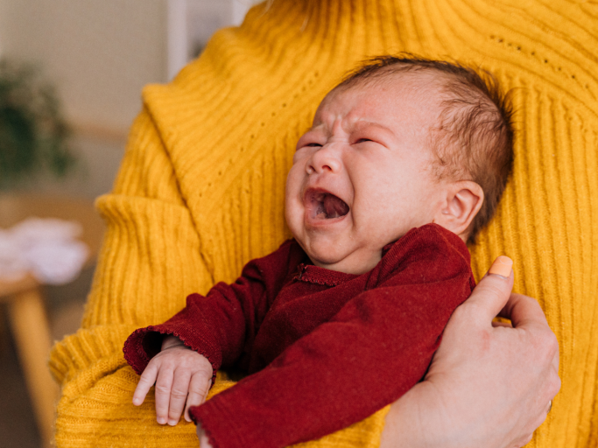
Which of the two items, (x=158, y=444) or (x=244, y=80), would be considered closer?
(x=158, y=444)

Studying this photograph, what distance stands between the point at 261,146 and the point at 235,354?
0.45 m

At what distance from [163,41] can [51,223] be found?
3.99 ft

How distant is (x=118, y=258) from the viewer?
1.04 m

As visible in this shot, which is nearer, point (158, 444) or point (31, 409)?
point (158, 444)

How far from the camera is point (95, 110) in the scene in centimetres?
355

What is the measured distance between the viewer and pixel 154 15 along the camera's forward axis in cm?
299

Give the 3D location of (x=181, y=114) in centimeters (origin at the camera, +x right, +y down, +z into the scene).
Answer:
(-26, -24, 111)

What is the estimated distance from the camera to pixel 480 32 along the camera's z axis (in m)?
1.03

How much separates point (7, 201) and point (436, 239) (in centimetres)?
317

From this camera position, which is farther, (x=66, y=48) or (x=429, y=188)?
(x=66, y=48)

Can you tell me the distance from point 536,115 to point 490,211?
0.20 m

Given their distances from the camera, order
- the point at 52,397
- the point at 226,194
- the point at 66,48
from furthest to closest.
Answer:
1. the point at 66,48
2. the point at 52,397
3. the point at 226,194

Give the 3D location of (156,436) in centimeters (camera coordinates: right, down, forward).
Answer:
(-21, 31, 74)

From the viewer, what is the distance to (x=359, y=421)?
2.12 ft

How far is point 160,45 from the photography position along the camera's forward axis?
300 centimetres

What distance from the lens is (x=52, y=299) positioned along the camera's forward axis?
139 inches

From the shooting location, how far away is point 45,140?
133 inches

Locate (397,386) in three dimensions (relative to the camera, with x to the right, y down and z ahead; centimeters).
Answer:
(13, 21, 65)

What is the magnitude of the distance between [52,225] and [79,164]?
3.61 ft

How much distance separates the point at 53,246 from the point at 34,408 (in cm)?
86

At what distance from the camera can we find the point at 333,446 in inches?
25.1

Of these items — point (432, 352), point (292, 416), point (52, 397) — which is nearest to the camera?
point (292, 416)
